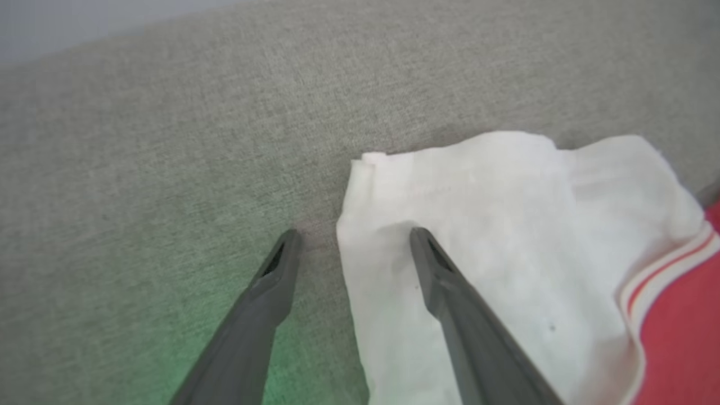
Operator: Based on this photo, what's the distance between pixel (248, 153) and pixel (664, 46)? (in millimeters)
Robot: 294 mm
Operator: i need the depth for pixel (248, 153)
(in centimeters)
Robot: 13.9 cm
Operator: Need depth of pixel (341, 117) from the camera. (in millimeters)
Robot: 148 mm
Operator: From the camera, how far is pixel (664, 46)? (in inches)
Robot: 7.4 in
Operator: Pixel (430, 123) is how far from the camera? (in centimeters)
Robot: 15.2 cm
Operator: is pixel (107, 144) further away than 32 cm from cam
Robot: no
